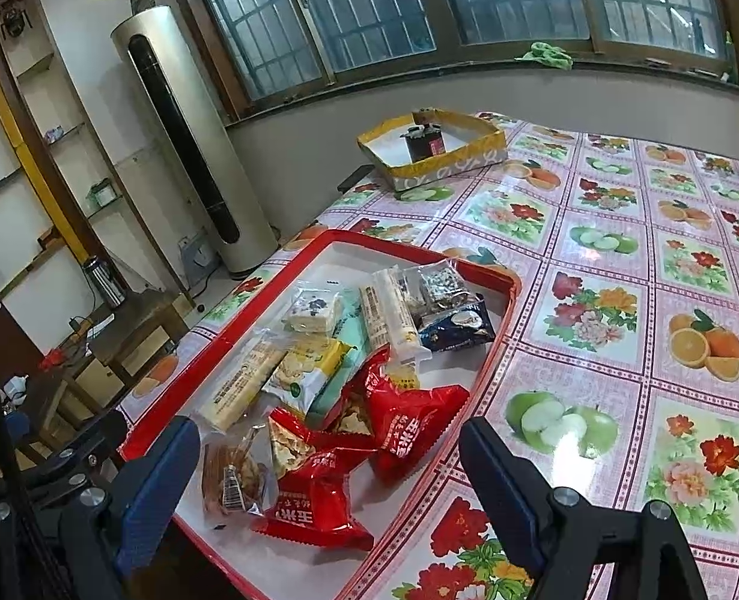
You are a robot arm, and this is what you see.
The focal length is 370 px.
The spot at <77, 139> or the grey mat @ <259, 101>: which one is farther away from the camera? no grey mat in this image
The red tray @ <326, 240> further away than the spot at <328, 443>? yes
